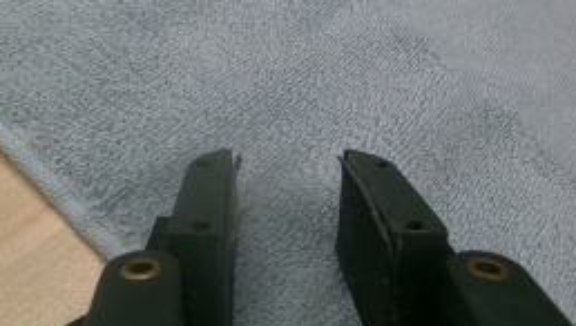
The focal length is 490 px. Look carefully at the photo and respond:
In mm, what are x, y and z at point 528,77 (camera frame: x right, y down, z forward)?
(91, -33, 194)

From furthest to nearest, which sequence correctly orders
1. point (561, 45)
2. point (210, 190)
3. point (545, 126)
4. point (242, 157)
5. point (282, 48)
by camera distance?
point (561, 45), point (545, 126), point (282, 48), point (242, 157), point (210, 190)

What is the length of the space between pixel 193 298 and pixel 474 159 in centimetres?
10.9

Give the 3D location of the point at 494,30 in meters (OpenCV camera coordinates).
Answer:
(0.084, -0.054, 0.206)

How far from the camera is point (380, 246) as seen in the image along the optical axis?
0.260 feet

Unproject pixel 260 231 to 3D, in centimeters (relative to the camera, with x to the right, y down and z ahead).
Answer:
(-0.6, 1.4, 10.1)

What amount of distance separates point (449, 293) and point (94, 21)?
4.35 inches

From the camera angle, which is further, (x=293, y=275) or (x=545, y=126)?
(x=545, y=126)

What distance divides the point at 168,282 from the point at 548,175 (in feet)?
0.459

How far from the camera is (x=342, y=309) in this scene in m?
0.095

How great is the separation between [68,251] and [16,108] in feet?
0.107

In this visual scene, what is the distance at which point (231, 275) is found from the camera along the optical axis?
0.265 feet

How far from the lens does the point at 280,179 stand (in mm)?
114

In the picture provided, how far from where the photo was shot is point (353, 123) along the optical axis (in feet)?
0.465

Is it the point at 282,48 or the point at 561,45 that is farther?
the point at 561,45

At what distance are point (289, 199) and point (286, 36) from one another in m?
0.070

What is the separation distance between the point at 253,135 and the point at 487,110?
0.303 ft

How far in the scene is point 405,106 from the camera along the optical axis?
6.21 inches

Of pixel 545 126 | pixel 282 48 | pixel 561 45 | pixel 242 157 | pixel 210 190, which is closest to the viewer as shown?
pixel 210 190

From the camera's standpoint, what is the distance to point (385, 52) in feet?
0.565

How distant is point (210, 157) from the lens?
97 millimetres

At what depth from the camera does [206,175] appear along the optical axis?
9.0 cm

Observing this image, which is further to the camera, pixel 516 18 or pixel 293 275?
pixel 516 18
